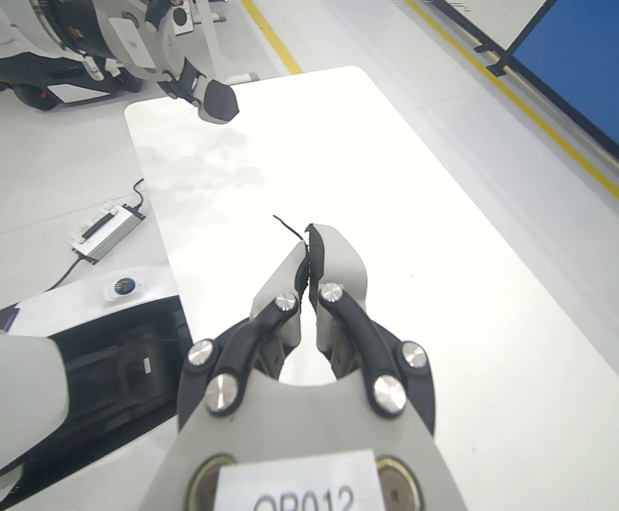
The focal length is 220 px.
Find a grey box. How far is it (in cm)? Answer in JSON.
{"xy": [103, 233], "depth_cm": 95.7}
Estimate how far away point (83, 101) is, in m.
1.303
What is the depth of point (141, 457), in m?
0.473
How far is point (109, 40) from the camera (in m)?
0.196
